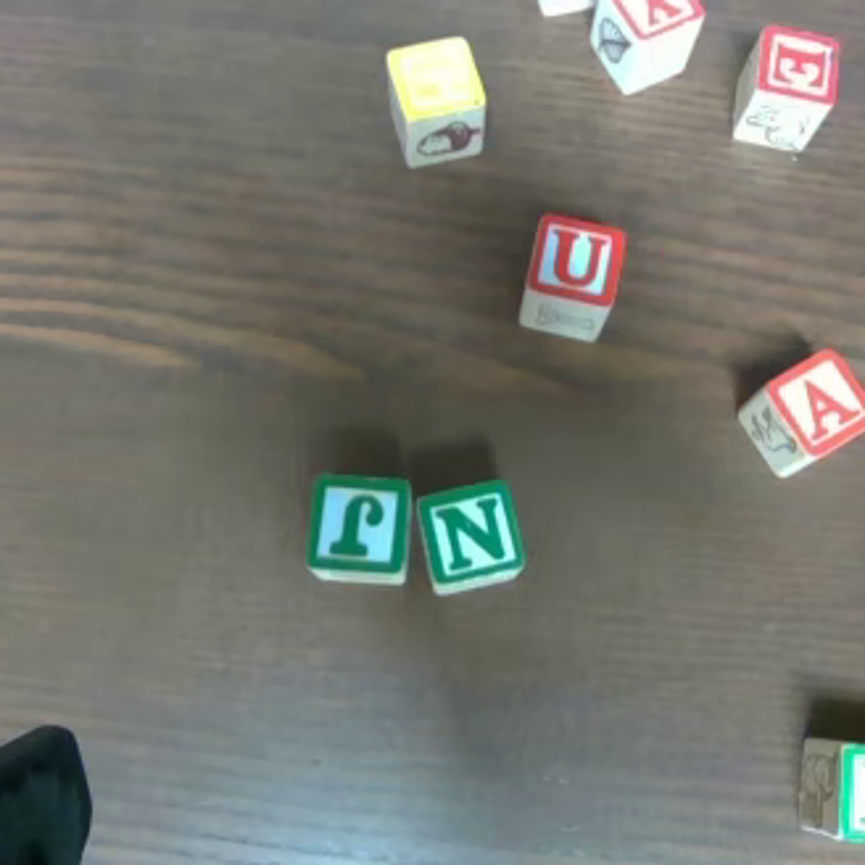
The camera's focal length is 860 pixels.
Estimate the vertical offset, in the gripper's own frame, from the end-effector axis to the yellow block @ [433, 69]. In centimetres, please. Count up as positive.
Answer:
6.8
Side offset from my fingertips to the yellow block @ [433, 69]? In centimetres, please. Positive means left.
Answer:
2.4
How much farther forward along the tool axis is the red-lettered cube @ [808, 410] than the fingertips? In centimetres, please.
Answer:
19.6
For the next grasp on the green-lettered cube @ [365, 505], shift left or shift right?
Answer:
left
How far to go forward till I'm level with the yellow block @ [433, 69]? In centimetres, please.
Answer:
26.6
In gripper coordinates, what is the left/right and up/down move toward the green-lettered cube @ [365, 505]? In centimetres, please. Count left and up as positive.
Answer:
4.2, -5.4
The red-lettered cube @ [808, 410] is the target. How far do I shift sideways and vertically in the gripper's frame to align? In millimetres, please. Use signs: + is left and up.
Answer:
-103, -34
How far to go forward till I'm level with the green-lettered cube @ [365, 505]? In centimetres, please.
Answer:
16.6
